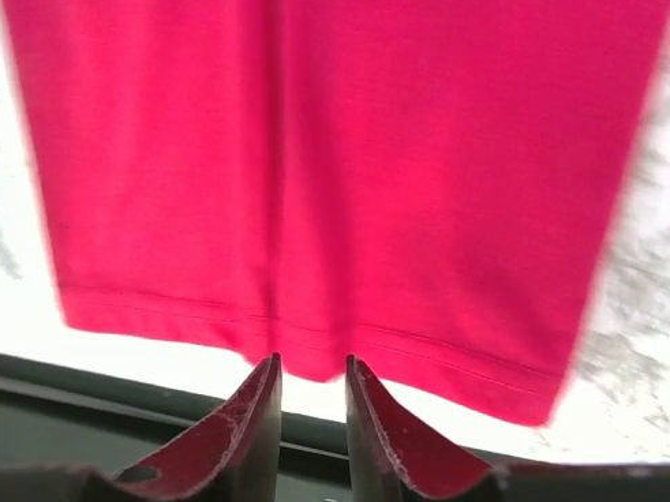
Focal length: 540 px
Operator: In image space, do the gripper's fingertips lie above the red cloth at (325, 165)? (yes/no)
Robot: No.
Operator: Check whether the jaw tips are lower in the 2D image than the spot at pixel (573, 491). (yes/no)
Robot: No.
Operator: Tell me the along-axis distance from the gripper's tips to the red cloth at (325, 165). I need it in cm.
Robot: Roughly 6.8 centimetres ahead of the tips.
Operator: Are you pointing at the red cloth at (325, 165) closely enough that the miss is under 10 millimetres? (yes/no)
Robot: no
